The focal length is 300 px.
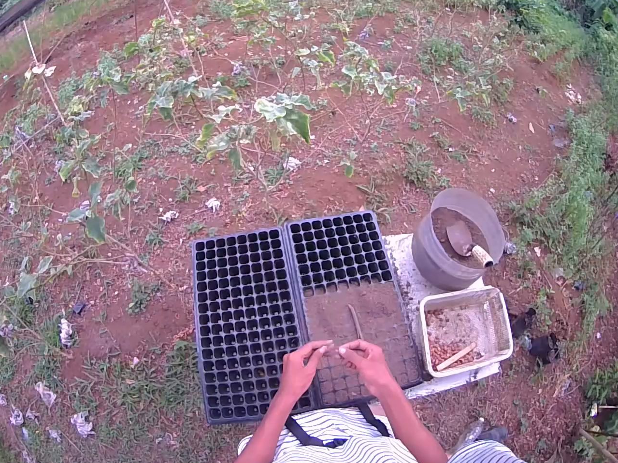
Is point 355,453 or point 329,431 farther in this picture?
point 329,431

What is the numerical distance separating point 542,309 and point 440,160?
126.6 centimetres

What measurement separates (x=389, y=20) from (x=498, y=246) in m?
3.746

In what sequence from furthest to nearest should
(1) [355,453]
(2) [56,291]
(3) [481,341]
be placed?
(2) [56,291] → (3) [481,341] → (1) [355,453]

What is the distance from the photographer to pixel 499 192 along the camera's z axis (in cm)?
195.0

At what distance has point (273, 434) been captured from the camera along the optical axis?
0.448m

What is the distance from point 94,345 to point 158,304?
20.21 inches

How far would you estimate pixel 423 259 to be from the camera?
77.9 cm

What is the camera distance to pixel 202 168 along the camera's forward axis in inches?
76.66

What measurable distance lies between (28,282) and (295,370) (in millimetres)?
558

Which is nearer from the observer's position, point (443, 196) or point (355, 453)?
point (355, 453)

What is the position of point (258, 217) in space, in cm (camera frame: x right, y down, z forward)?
(-28.8, -8.1, 168.3)

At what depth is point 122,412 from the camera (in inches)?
45.85

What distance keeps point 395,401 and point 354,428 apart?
10.0 centimetres

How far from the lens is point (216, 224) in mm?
1724

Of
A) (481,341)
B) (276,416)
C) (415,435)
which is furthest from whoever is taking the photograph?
(481,341)

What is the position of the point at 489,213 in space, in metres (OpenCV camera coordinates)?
(0.523, -0.047, 0.739)

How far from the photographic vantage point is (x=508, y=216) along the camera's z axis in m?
1.770

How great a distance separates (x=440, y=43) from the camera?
2800 mm

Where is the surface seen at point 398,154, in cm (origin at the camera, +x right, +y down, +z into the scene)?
(62.3, -52.4, 193.4)

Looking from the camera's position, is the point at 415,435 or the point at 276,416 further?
the point at 276,416

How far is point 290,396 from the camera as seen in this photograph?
492 millimetres

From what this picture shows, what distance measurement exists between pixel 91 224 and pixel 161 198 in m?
1.418
